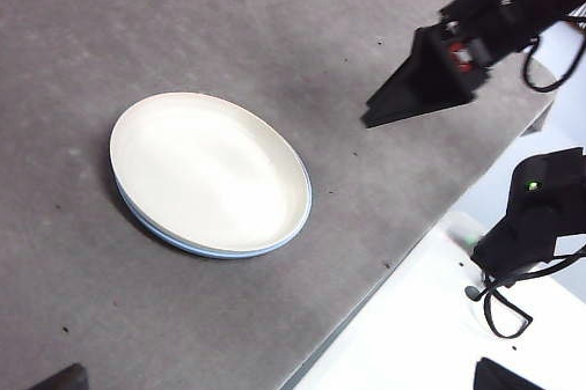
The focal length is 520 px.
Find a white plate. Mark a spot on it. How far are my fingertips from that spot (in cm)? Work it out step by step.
Where the fingertips would meet: pixel (287, 375), depth: about 12.3 cm
White plate: pixel (206, 174), depth: about 54.6 cm
Ahead = object depth - fingertip depth = 54.6 - 12.3 = 42.3 cm
Right of the fingertips: about -8.1 cm
Down from the fingertips: about -10.8 cm
Straight-line distance = sqrt(ahead^2 + right^2 + down^2) = sqrt(42.3^2 + (-8.1)^2 + (-10.8)^2) = 44.4 cm
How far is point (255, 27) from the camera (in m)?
0.73
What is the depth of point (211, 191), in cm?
53.5
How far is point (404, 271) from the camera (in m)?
0.56
